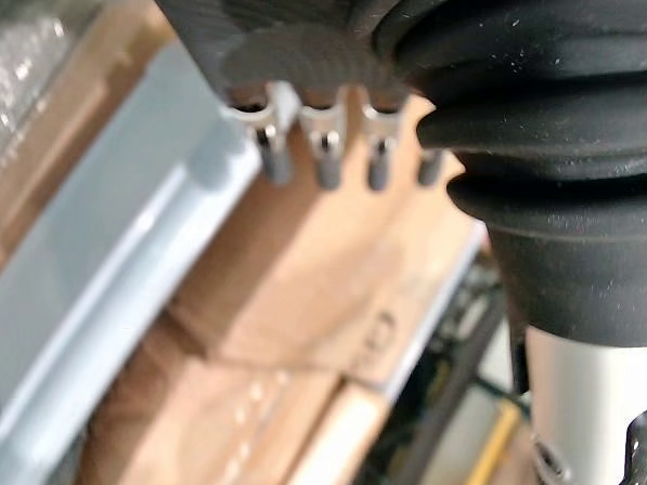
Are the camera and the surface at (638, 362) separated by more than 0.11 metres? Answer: No
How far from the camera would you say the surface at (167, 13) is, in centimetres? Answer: Roughly 7.4 centimetres
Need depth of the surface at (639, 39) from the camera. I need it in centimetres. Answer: Roughly 4.2 centimetres
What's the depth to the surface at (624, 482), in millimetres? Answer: Roughly 69 millimetres
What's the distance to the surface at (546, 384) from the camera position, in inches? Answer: Roughly 2.8 inches
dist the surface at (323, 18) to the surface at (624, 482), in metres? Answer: Roughly 0.122 metres
